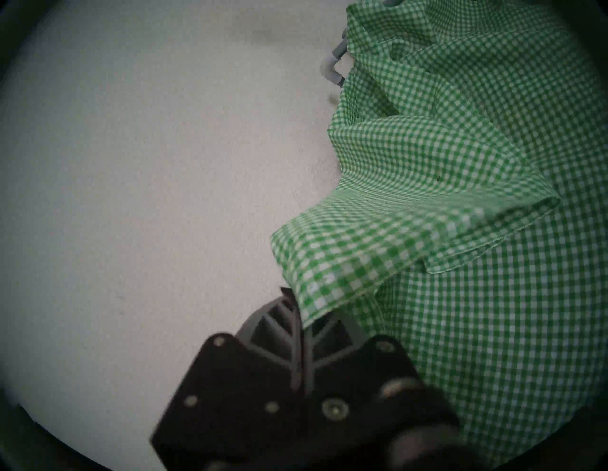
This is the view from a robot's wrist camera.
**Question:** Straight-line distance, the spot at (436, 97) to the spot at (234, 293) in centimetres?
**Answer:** 24.6

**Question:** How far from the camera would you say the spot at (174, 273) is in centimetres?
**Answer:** 19.0

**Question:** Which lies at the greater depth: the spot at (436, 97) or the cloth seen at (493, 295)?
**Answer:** spot at (436, 97)

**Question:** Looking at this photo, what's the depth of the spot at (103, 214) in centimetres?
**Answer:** 16.7

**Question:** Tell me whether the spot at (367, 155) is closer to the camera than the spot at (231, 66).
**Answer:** yep

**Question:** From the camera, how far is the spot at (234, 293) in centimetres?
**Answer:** 21.4

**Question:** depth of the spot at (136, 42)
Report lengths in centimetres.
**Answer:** 19.6

